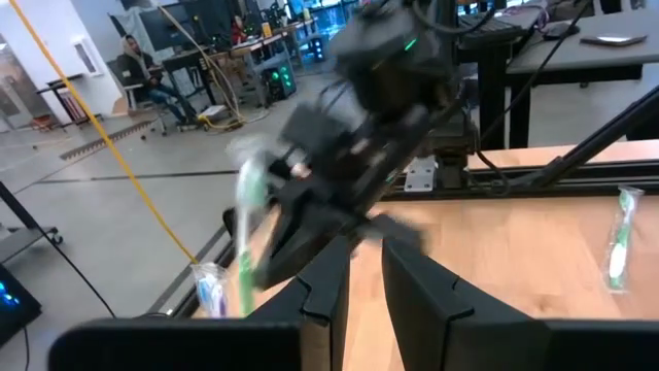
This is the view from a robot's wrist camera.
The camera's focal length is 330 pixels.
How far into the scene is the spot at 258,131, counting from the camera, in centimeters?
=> approx. 378.9 centimeters
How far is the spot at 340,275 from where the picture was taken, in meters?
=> approx. 0.077 meters
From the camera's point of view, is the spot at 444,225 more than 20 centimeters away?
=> yep
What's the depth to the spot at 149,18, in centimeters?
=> approx. 398.0 centimeters
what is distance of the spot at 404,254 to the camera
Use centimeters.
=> approx. 9.0 centimeters
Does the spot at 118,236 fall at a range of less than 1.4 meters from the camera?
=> nope
